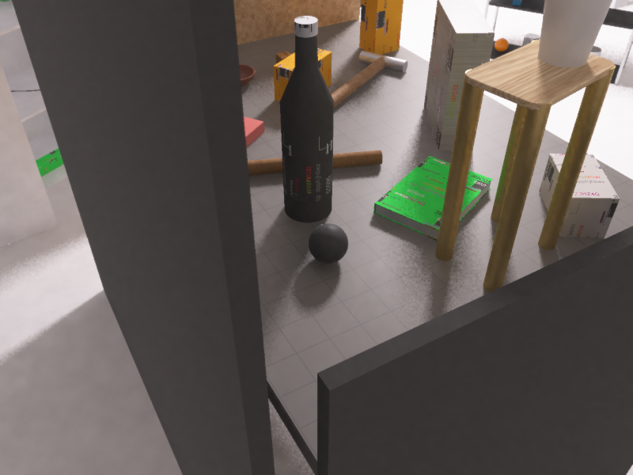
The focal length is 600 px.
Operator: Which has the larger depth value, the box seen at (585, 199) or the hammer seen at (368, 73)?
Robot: hammer
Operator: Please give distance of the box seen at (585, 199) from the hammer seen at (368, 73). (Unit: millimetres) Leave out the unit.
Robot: 597
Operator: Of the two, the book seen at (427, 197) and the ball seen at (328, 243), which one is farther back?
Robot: book
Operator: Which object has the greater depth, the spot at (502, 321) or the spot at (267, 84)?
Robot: spot at (267, 84)
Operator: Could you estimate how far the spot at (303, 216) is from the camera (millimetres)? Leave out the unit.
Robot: 928
